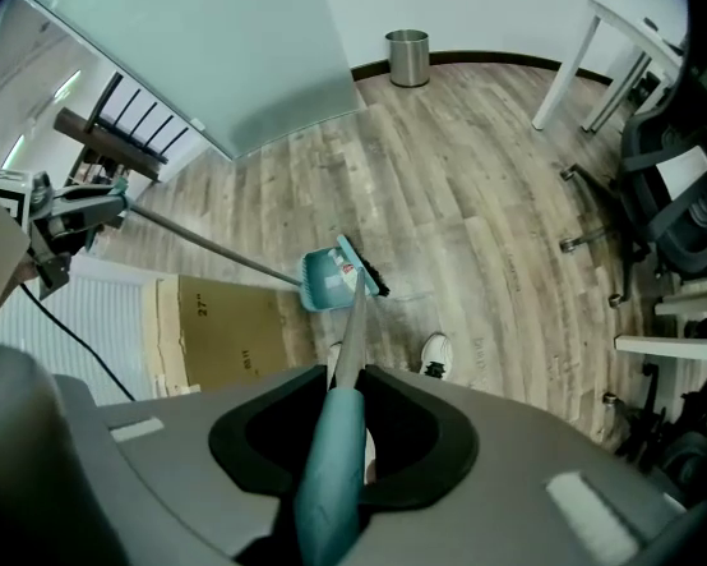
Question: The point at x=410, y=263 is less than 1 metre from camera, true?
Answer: Yep.

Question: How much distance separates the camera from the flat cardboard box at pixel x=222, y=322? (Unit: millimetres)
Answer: 485 millimetres.

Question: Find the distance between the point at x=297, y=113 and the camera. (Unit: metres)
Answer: 0.794 metres.

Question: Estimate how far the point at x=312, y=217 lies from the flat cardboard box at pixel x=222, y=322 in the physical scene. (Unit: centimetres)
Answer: 55.0 centimetres.

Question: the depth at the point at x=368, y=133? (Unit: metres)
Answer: 0.795 metres.

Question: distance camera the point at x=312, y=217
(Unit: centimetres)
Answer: 80.5 centimetres.

